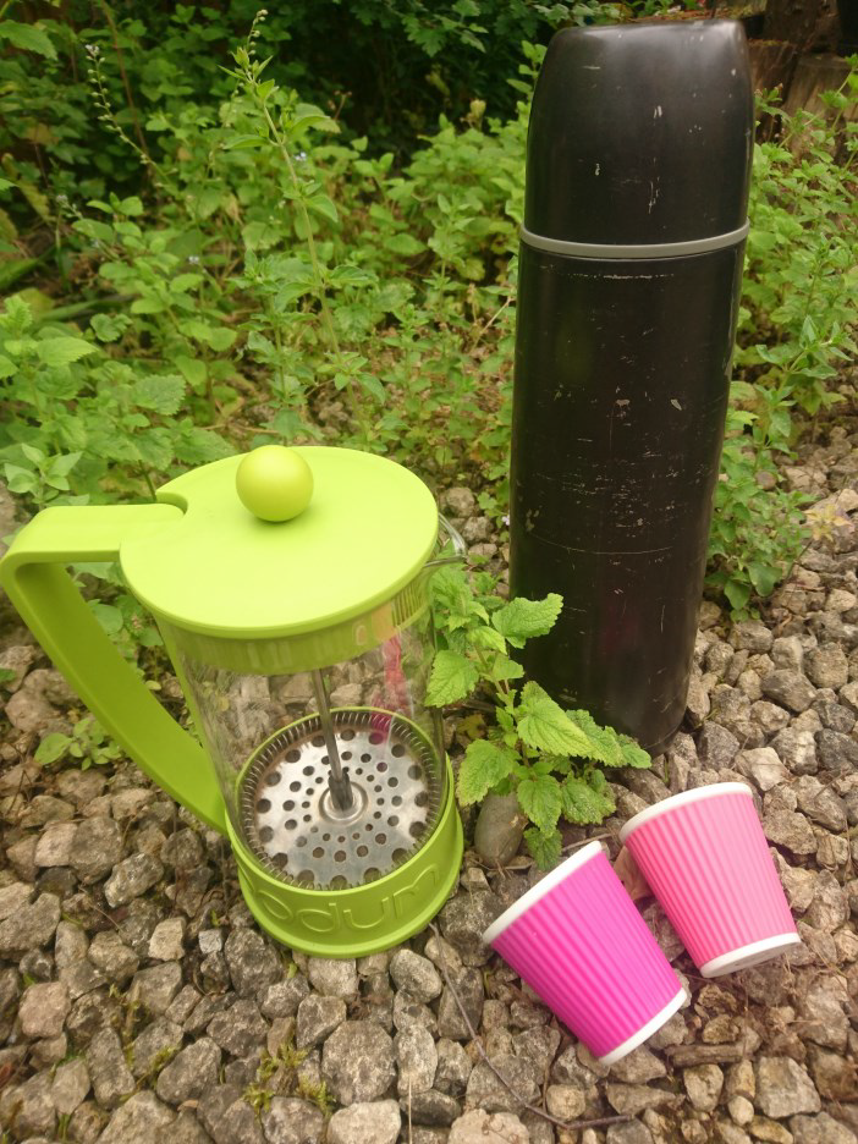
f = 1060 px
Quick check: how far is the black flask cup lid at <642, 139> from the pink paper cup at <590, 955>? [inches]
11.5 inches
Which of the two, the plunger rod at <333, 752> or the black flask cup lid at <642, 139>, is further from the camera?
the plunger rod
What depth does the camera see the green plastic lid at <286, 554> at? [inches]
13.9 inches
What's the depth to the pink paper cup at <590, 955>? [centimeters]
39.9 centimeters
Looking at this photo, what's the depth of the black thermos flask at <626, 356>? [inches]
15.6 inches
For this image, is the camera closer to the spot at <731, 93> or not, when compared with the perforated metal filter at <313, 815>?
yes
